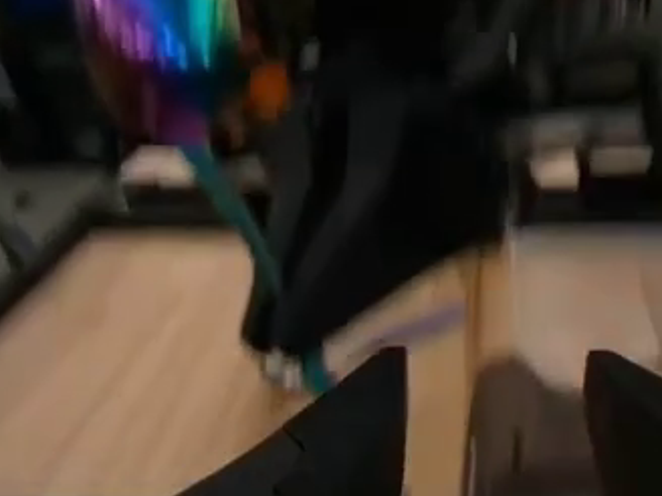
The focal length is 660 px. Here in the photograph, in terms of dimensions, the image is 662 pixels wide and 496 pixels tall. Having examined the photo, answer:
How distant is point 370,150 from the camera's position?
0.641ft

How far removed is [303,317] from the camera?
0.578 ft

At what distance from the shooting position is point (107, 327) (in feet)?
1.87

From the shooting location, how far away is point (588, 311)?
1.624 ft

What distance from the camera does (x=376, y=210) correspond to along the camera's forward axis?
0.616 ft

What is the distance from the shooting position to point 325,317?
0.591 feet

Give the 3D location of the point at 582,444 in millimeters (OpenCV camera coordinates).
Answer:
(148, 117, 364)

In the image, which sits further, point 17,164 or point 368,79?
point 17,164

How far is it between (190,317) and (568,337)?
306mm

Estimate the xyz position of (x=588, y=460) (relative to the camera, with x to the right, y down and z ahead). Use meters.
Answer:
(0.154, 0.128, 0.369)

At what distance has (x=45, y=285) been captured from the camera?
636mm

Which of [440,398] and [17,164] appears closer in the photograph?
[440,398]

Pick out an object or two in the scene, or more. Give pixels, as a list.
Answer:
- held spoon (154, 15)

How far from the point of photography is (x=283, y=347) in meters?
0.17

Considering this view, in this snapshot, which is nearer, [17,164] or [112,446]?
[112,446]

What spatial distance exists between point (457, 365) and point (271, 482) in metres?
0.42

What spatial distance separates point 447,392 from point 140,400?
218 mm

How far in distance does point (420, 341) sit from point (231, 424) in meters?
0.15
